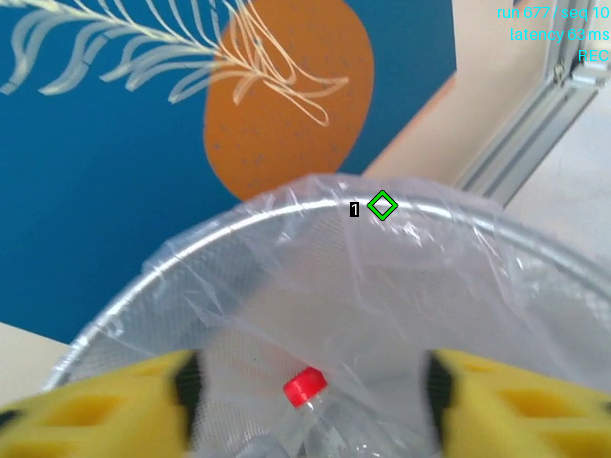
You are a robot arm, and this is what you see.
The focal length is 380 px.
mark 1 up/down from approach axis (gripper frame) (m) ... up: 0.014
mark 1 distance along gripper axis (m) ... 0.072
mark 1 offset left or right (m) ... right: 0.029
